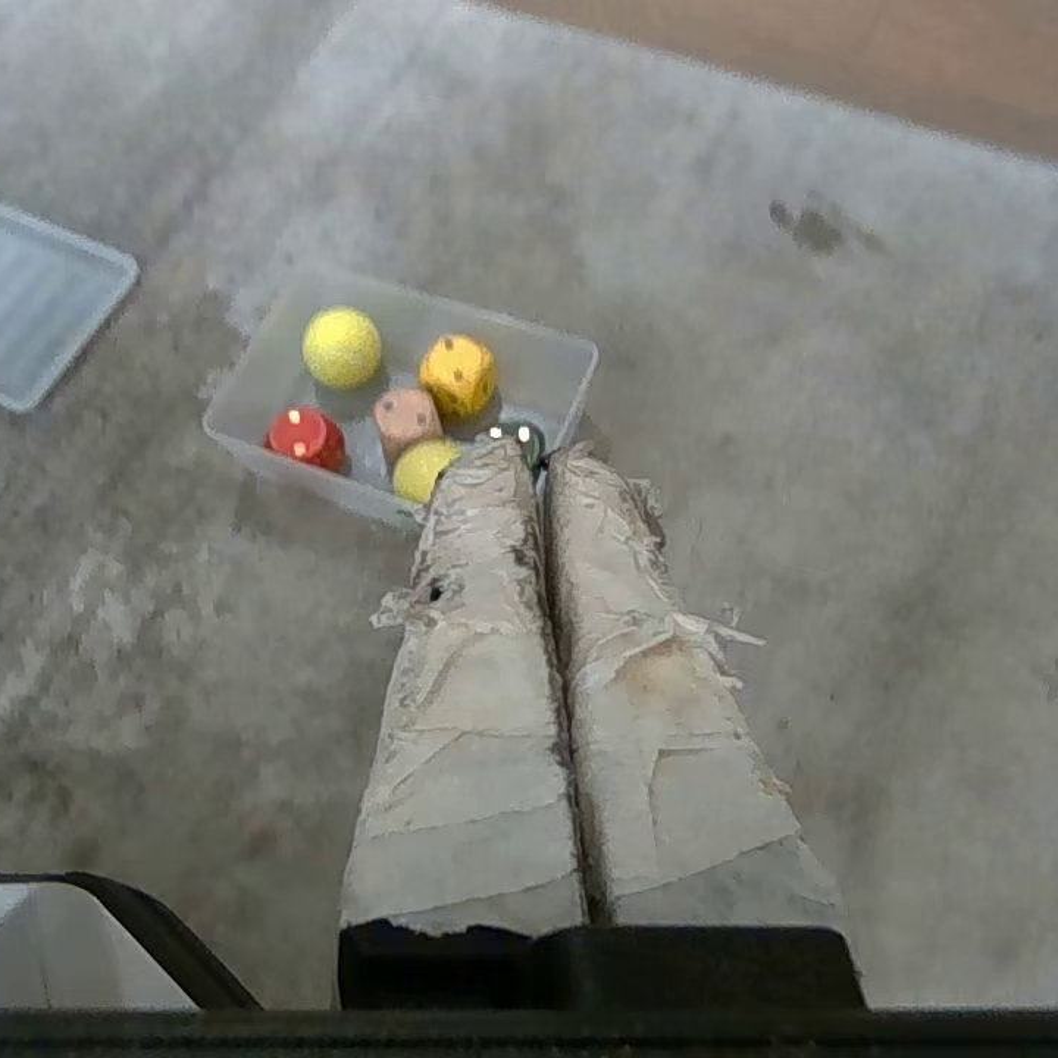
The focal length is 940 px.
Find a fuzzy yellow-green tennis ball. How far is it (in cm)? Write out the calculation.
Location: (343, 335)
Endpoints: (341, 307), (341, 388)
Apparent span = 388 - 307 = 81 px
Physical span ~ 6.7 cm
Depth = focal length * physical span / apparent span = 940 * 6.7 / 81 = 77.8 cm
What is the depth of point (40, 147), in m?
1.003
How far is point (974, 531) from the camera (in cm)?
71.4
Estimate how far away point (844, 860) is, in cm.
63.1
